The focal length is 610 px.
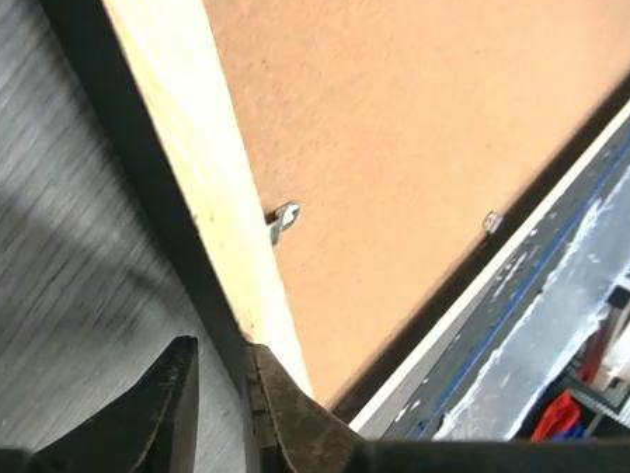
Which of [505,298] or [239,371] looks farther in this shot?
[505,298]

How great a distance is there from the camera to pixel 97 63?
3.56 inches

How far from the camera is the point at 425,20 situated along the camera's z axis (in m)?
0.174

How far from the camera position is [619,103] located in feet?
1.162

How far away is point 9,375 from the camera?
116mm

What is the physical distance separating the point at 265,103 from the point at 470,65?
0.098m

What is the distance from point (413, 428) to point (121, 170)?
0.338 m

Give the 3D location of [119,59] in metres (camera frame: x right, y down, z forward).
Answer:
(-0.028, -0.025, 0.084)

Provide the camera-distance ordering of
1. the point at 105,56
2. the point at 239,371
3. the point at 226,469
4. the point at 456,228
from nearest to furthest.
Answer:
the point at 105,56, the point at 239,371, the point at 226,469, the point at 456,228

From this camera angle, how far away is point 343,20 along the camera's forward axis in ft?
0.476

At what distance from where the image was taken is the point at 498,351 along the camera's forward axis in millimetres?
491

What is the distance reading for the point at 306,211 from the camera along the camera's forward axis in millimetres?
171

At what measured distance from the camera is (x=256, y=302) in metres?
0.139

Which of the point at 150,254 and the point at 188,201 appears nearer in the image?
the point at 188,201

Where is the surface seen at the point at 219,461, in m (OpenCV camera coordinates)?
(-0.034, 0.080, 0.209)

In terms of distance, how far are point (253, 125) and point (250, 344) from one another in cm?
5.2

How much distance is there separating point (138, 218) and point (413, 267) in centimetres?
14.6

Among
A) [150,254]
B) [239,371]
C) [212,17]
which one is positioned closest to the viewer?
[212,17]

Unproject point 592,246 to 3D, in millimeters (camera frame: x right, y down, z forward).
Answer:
(240, 10, 571)

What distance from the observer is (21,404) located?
0.401 ft

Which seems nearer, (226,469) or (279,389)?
(279,389)

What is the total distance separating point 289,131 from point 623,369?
1154 mm

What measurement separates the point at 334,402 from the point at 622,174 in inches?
14.04
